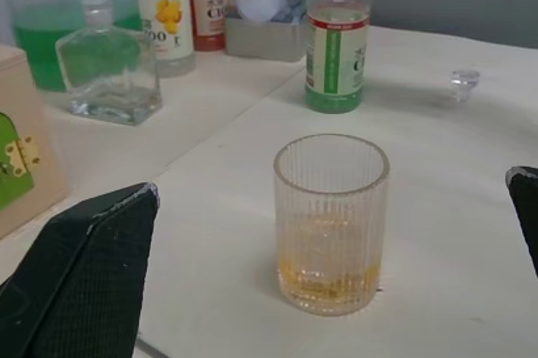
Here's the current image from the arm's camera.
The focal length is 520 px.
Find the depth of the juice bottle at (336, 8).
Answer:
50 centimetres
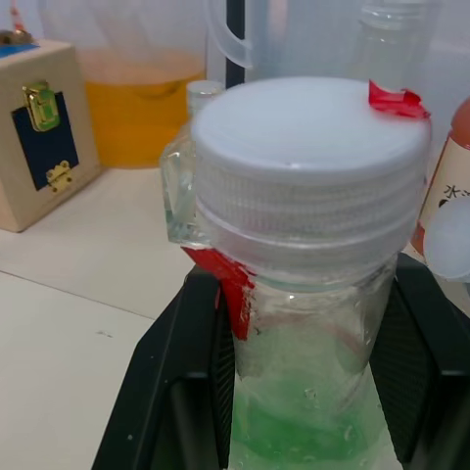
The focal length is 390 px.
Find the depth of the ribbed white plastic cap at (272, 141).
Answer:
6 centimetres
